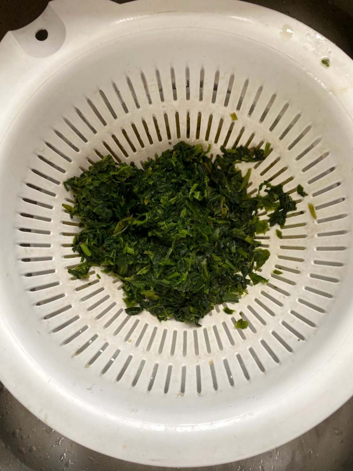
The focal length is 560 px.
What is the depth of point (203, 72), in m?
0.321
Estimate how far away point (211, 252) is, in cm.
34.7
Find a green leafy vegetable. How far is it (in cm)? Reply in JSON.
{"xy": [175, 229], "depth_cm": 33.8}
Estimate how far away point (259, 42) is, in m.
0.291
